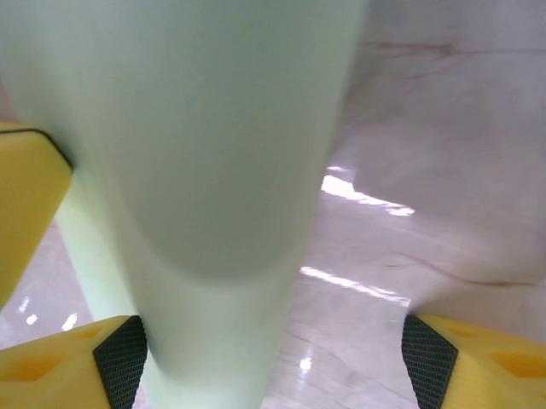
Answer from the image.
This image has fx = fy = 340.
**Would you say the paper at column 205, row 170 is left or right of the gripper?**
Left.

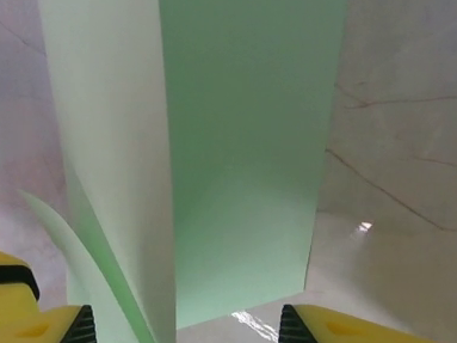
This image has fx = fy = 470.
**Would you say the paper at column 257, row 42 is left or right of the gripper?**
Right.

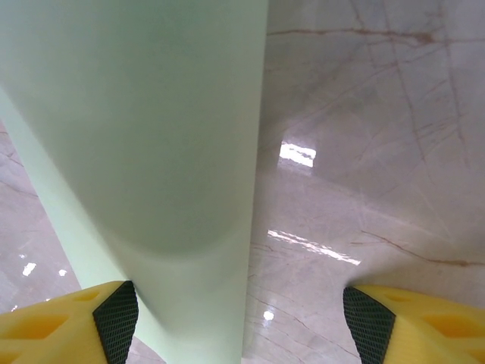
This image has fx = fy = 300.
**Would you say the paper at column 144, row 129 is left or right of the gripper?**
Left.

